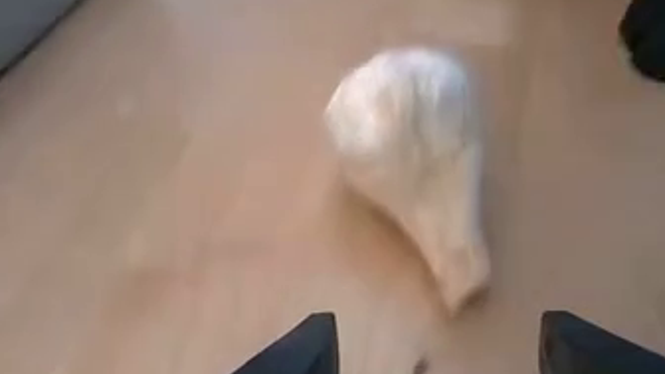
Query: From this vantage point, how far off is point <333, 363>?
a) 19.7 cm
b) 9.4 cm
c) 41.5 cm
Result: b) 9.4 cm
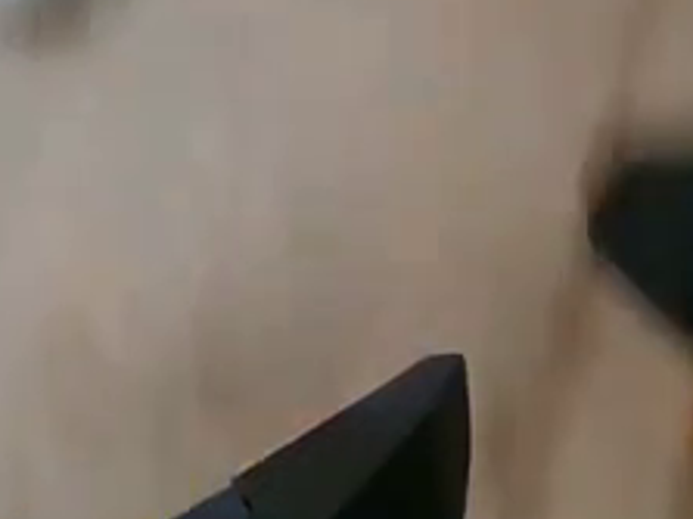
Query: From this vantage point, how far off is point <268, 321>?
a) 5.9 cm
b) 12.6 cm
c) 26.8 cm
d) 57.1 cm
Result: c) 26.8 cm
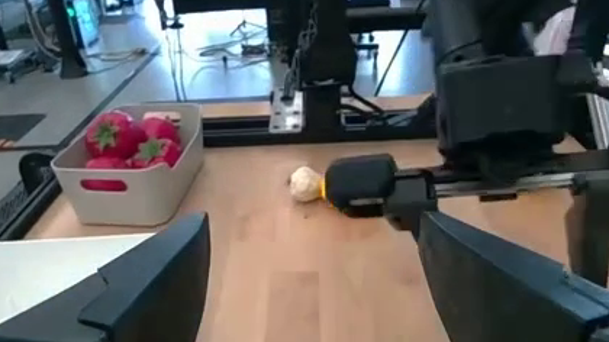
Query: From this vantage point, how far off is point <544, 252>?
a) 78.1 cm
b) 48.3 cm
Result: b) 48.3 cm
